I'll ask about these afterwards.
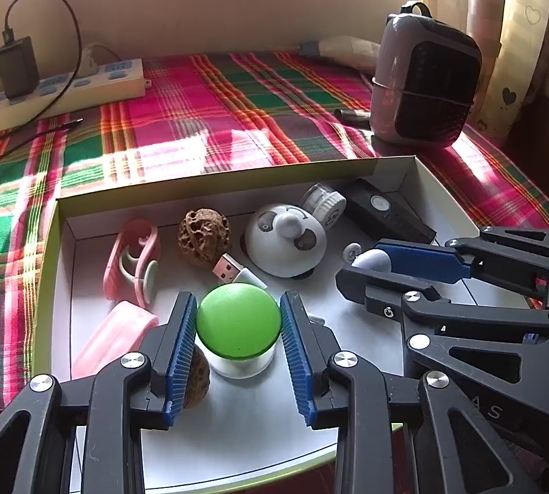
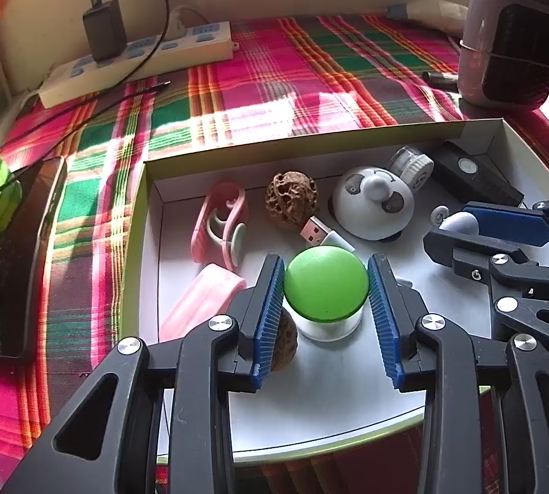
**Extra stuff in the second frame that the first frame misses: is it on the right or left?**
Left.

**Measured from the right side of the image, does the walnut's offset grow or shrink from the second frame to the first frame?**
Grow.

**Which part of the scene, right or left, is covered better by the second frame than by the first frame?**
Left.

